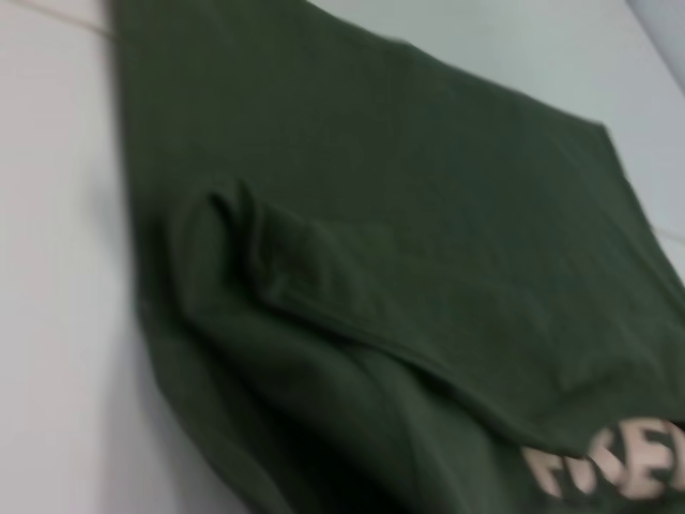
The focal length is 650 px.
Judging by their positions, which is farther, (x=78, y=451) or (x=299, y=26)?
(x=299, y=26)

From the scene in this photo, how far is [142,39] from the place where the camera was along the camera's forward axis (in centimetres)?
32.4

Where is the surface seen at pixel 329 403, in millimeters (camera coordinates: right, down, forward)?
(-2, 55, 253)

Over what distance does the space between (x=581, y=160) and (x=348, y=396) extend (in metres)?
0.419

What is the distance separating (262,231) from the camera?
293 mm

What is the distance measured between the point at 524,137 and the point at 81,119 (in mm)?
372

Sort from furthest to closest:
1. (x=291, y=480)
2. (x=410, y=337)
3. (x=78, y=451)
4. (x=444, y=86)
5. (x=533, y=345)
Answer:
(x=444, y=86) > (x=533, y=345) > (x=410, y=337) > (x=291, y=480) > (x=78, y=451)

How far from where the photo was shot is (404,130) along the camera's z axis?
43.1 centimetres

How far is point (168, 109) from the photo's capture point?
309mm

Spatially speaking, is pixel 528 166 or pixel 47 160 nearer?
pixel 47 160

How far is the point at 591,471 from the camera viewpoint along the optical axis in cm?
36.3

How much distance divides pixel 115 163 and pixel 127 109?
0.102 ft

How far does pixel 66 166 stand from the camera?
10.33 inches

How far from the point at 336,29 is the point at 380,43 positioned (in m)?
0.042

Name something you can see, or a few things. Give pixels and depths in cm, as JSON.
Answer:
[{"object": "shirt", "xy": [429, 214], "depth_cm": 39.8}, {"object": "letters", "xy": [630, 471], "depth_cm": 38.1}]

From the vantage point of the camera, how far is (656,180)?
705mm

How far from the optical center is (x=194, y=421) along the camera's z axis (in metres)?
0.236

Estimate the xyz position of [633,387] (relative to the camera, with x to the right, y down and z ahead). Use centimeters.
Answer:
(19.5, 8.2, 43.1)
